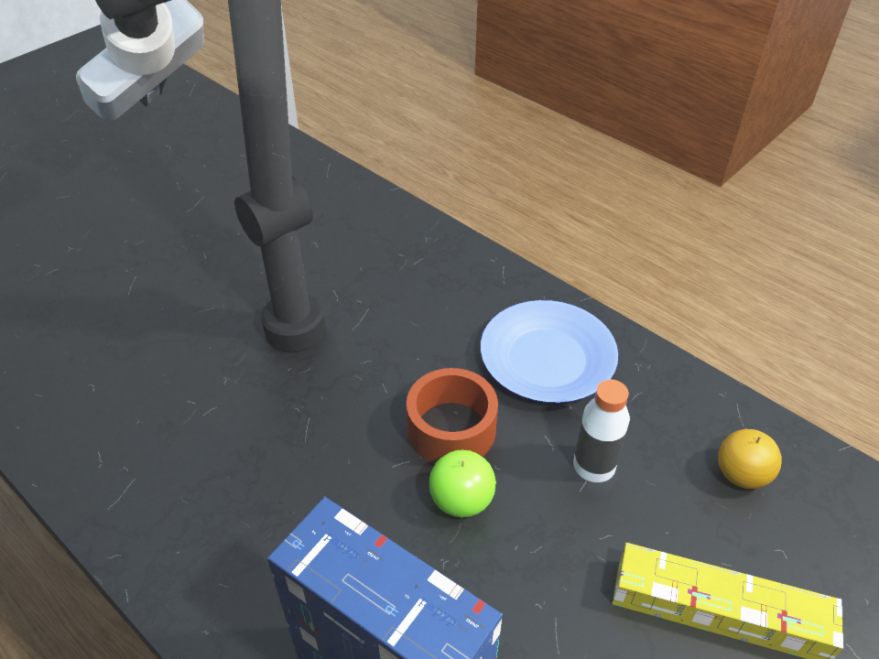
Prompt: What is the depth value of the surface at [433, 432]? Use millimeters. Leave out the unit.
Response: 836

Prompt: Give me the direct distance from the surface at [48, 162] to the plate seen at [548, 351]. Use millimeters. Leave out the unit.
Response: 817

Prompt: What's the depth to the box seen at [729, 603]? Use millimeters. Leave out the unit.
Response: 722

